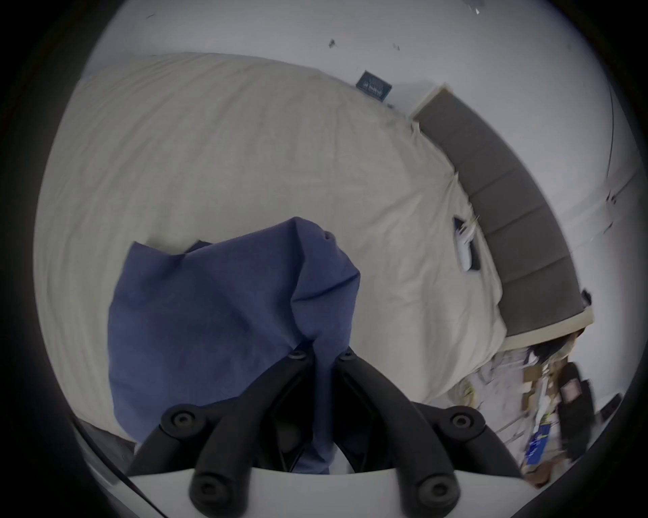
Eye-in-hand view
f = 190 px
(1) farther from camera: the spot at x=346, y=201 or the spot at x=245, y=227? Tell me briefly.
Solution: The spot at x=346, y=201 lies farther out.
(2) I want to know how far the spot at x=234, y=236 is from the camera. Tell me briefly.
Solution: I'd say 0.195 m.
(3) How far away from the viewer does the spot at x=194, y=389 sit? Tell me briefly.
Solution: I'd say 0.117 m.
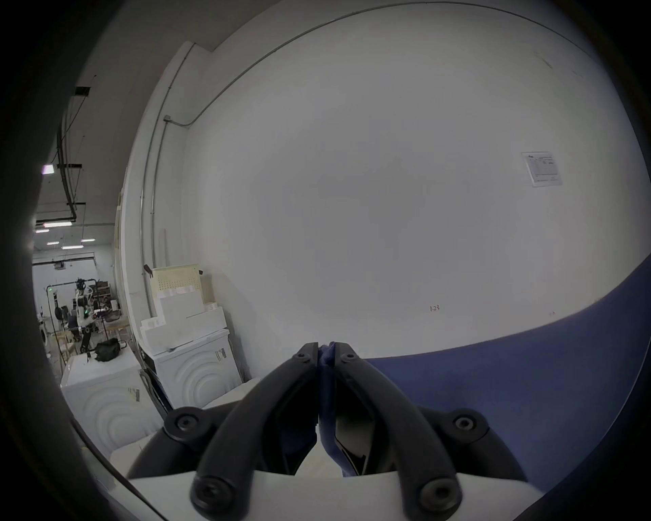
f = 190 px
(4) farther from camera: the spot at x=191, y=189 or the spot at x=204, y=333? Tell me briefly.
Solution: The spot at x=191, y=189 lies farther out.
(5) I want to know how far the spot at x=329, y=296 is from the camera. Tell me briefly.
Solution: I'd say 0.892 m.
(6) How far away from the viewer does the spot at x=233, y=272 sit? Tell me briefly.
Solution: I'd say 1.219 m.
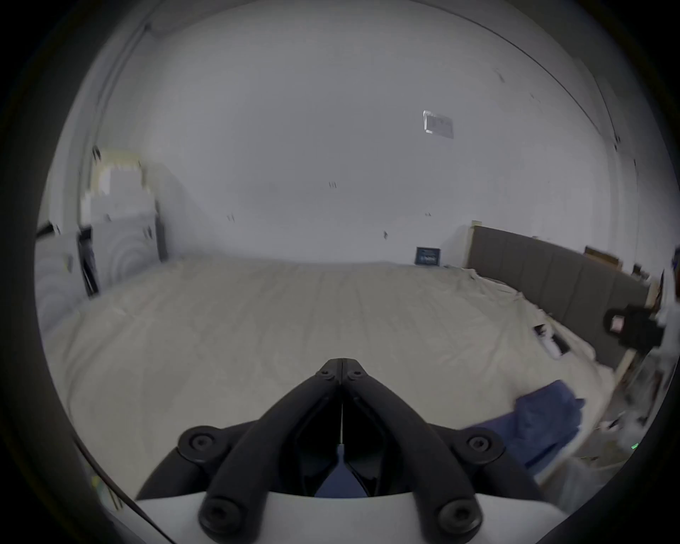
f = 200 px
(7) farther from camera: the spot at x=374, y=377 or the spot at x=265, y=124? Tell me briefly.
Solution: The spot at x=265, y=124 lies farther out.
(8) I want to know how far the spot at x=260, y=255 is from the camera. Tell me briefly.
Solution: I'd say 1.204 m.
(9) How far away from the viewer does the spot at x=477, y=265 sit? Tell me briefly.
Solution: I'd say 1.041 m.
